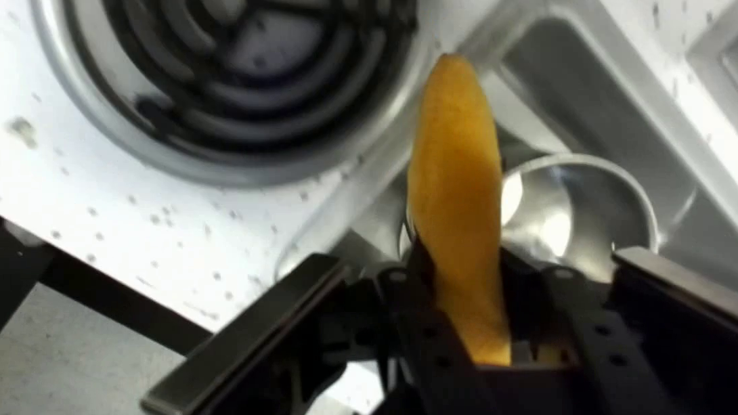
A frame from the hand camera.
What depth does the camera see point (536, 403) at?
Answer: ~8.8 cm.
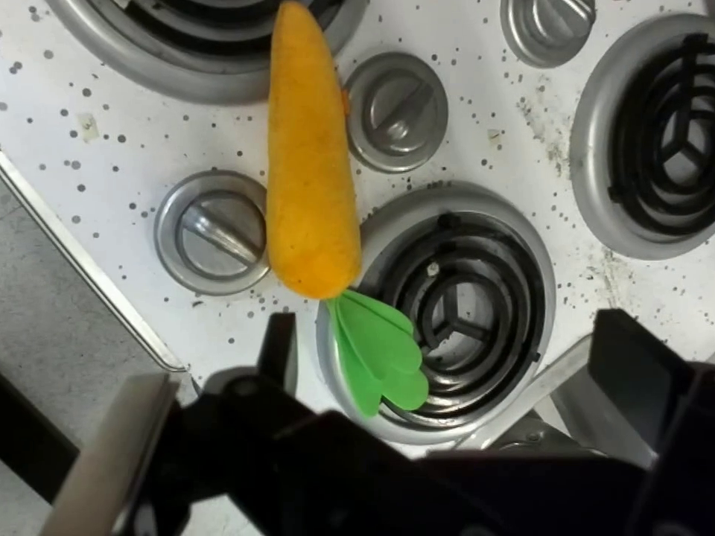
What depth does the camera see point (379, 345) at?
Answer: ~24.9 cm.
